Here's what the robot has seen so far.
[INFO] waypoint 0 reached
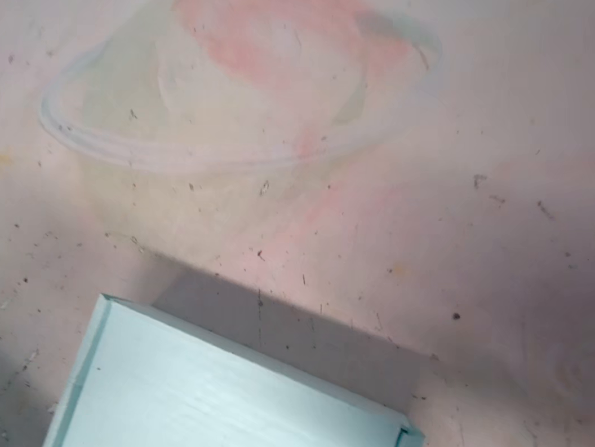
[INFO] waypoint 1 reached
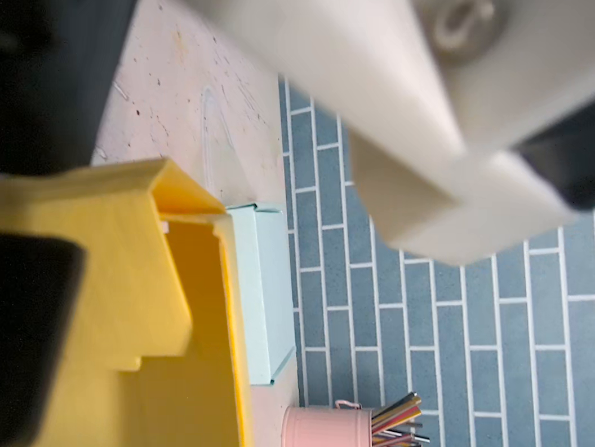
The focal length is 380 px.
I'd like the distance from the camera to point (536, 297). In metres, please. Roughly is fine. 0.58 meters
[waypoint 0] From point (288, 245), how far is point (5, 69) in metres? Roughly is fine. 0.29 meters
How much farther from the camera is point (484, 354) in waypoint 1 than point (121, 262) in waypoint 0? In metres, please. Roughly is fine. 0.35 meters
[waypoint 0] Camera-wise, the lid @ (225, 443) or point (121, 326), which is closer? The lid @ (225, 443)
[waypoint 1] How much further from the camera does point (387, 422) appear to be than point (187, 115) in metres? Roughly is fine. 0.16 meters
